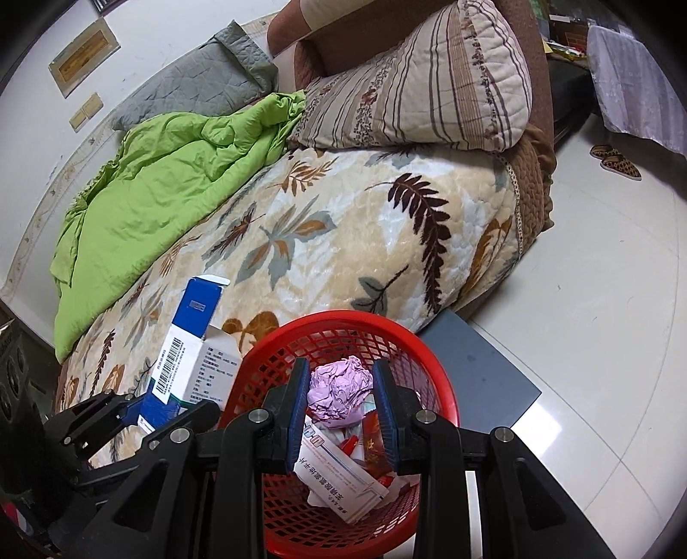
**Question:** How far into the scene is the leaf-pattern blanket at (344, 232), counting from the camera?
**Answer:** That's 12.1 inches.

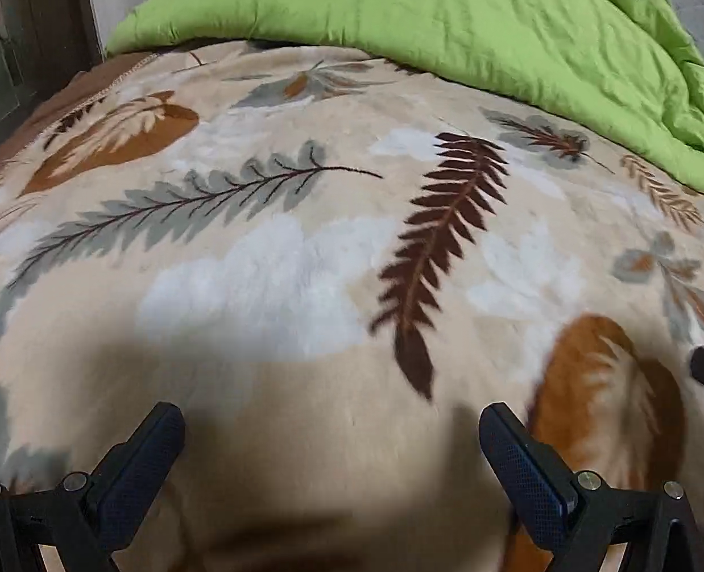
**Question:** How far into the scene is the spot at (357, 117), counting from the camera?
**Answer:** That's 9.1 inches.

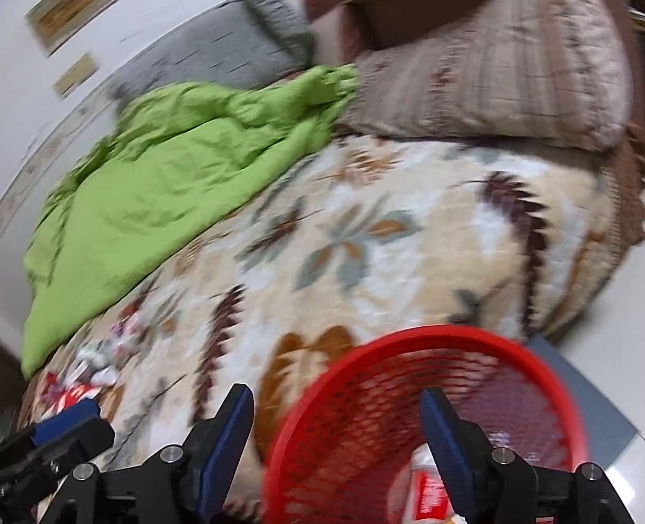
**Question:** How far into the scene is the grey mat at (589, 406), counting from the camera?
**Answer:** That's 9.5 inches.

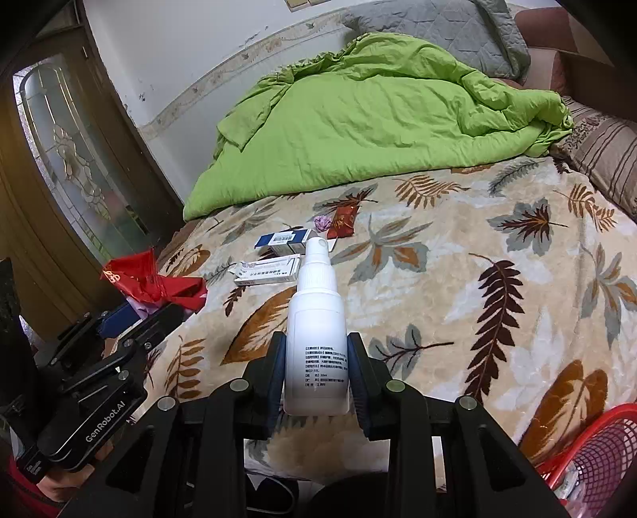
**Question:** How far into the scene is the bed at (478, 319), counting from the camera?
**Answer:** That's 8.2 inches.

